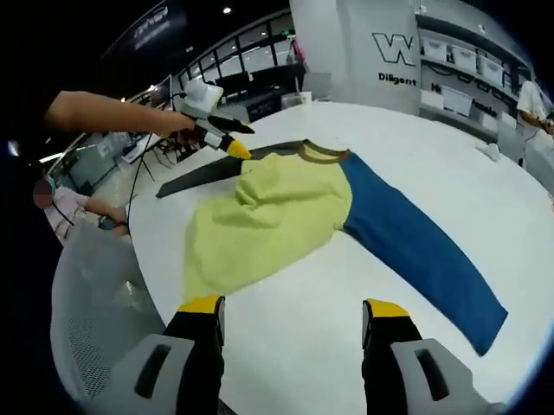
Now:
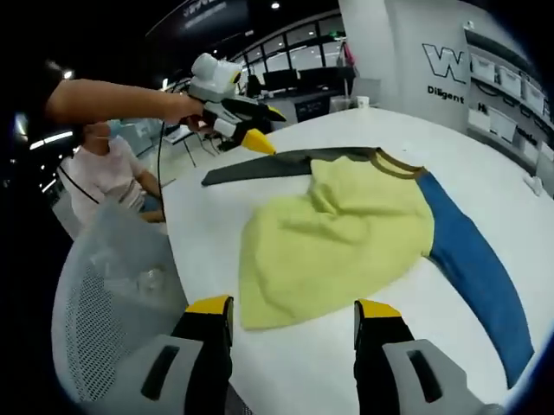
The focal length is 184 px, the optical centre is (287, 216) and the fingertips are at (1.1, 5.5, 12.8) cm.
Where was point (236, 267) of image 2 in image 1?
[182, 260]
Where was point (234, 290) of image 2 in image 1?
[180, 278]
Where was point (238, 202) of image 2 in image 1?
[184, 207]
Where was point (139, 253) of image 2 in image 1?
[112, 263]
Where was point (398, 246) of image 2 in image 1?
[311, 224]
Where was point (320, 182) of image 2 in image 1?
[241, 179]
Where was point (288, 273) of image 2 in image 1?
[217, 258]
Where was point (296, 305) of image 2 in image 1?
[223, 282]
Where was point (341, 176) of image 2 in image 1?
[263, 171]
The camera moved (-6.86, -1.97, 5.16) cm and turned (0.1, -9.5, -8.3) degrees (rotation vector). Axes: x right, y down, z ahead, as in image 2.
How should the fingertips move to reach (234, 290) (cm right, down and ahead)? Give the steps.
Same point in image 1: (180, 278)
Lens distortion: large, but it mostly cancels out here
Corrected for the turn = (180, 278) rotated by (-0.1, 9.5, 8.3) degrees = (210, 261)
Shift in y = 261 - 290 = -29 px
Pixels from centre = 261 - 216 = 45 px
Depth = (focal length · move down - pixels from centre · move ahead) / shift = (184 · (-1.97) - 45 · 5.16) / (-29) = (-362.48 - 232.2) / (-29) = -594.68 / (-29) = 20.5 cm
Right of the camera ≈ -6.5 cm
Down from the camera ≈ 9.0 cm
From the fingertips = (right, down, depth) - fingertips = (-6.5, 9.0, 20.5) - (1.1, 5.5, 12.8) = (-7.6, 3.5, 7.7) cm
Would closing now pinch that exact spot? no
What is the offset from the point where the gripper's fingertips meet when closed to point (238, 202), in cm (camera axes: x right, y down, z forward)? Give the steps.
Same point in image 1: (184, 207)
Lens distortion: too large to triangulate
Depth ≈ 35.1 cm
Right of the camera ≈ -9.6 cm
Down from the camera ≈ -2.7 cm
From the fingertips = (right, down, depth) - fingertips = (-9.6, -2.7, 35.1) - (1.1, 5.5, 12.8) = (-10.7, -8.2, 22.3) cm
Would closing now pinch that exact spot? no
